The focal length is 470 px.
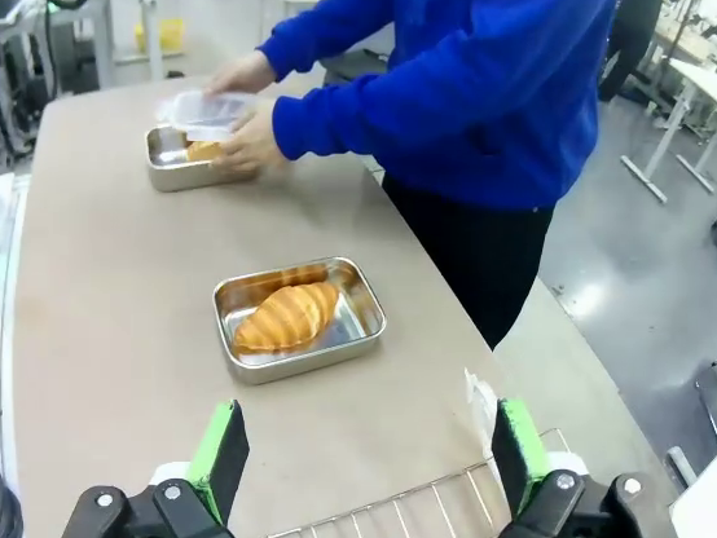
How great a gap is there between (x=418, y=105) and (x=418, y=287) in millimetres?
255

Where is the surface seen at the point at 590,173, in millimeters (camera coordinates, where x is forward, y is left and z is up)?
(2753, -1511, 611)

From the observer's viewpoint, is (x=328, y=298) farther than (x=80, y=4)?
No

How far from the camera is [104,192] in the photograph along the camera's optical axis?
0.678 meters

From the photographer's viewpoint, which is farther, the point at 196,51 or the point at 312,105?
the point at 196,51

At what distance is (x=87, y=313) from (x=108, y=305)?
0.098ft

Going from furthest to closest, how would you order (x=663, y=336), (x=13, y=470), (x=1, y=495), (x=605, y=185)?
(x=605, y=185)
(x=663, y=336)
(x=13, y=470)
(x=1, y=495)

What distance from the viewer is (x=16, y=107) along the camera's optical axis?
181.7 centimetres

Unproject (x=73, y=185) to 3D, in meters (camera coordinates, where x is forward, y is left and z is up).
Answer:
(0.678, 0.477, 0.140)

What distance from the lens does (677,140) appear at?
3.436 m

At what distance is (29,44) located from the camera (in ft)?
6.554

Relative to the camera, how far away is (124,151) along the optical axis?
0.752 m

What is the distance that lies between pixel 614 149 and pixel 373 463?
3398 millimetres

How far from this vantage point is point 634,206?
8.545ft

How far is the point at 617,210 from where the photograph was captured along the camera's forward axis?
8.308 feet

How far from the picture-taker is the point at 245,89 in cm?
77.5

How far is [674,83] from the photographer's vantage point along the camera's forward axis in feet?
11.216

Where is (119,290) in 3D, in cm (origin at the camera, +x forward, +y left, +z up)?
(56.3, 31.4, -2.9)

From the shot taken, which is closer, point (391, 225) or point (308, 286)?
point (308, 286)

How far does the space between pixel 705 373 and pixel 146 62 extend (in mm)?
3681

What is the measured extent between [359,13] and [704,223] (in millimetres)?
3164

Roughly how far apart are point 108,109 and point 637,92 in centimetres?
448.7

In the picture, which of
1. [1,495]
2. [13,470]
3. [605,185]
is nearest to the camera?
[1,495]
